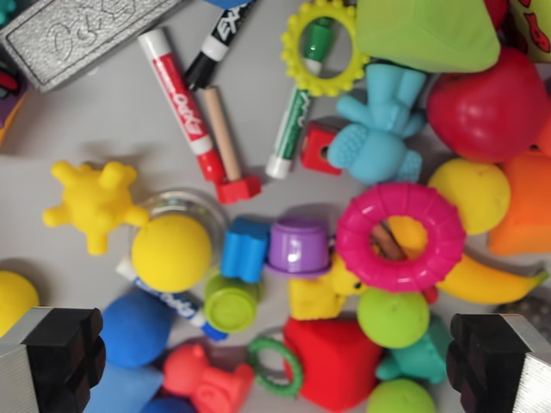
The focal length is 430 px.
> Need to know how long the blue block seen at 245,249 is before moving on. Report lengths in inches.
approx. 2.0 inches
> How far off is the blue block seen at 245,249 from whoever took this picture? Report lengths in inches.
approx. 14.2 inches
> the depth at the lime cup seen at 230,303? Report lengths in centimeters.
approx. 37.7 centimeters
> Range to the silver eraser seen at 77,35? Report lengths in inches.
approx. 11.7 inches
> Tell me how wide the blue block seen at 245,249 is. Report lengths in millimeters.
approx. 36 millimeters
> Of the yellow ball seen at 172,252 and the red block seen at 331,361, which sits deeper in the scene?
the red block
